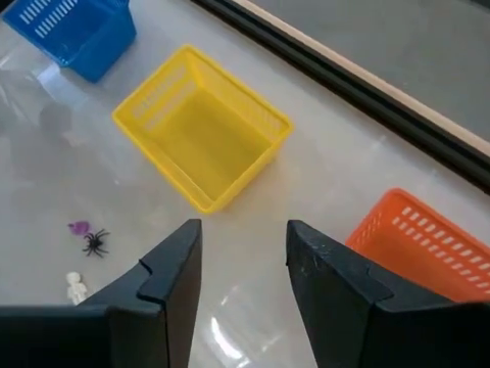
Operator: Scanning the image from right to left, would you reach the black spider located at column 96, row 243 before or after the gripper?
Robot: after
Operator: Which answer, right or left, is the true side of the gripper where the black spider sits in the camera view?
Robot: left
